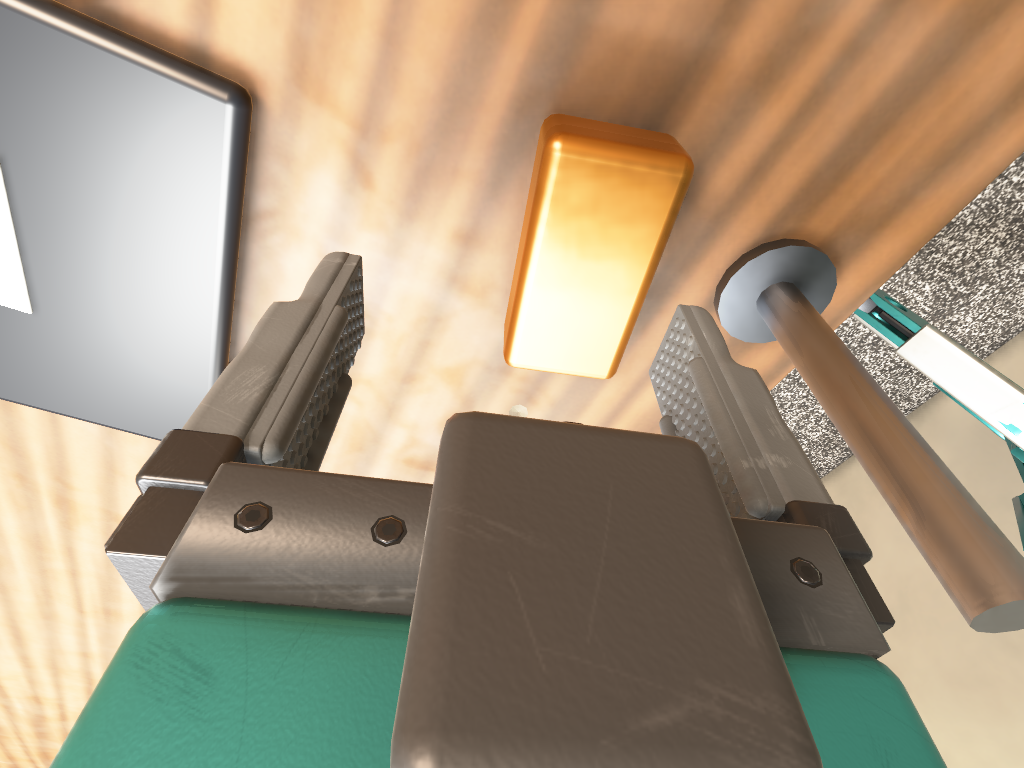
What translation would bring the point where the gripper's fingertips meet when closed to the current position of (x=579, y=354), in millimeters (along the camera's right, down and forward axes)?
(23, 10, 27)

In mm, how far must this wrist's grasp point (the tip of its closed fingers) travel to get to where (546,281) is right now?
18

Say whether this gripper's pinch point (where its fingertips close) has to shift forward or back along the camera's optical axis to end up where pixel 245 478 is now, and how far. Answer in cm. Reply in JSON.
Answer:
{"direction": "back", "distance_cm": 8.7}

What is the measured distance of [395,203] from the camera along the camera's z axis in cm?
17.8

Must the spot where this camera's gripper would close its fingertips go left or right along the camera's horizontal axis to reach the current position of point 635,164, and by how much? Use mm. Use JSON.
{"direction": "right", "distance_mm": 33}

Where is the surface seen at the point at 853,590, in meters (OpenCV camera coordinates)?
(0.050, 0.030, 0.072)

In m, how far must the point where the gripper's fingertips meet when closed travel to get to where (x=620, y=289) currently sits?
0.04

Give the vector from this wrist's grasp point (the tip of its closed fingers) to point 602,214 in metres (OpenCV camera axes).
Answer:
(0.025, -0.030, -0.008)

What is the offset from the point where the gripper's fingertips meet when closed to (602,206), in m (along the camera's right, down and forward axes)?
(0.025, -0.032, -0.009)

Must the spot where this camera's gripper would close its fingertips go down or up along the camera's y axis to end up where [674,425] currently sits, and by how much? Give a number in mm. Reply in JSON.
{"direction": "down", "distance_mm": 33}

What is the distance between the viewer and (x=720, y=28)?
5.66 inches

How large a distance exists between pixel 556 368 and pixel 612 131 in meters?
0.08

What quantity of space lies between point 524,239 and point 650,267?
0.04 metres

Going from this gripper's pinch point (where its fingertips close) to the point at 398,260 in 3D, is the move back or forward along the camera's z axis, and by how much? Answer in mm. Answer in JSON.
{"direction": "forward", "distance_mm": 36}

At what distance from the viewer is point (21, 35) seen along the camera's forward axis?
0.14m

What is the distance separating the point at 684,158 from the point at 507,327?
0.08 m

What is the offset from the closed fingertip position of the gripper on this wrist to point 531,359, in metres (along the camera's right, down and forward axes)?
(0.006, 0.012, 0.029)

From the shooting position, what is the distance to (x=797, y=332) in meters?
0.17

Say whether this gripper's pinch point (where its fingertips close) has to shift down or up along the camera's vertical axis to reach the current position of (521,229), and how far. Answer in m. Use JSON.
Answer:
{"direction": "up", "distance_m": 0.036}

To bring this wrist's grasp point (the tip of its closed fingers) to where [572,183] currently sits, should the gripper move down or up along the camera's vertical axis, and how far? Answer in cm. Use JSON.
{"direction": "up", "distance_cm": 3.7}
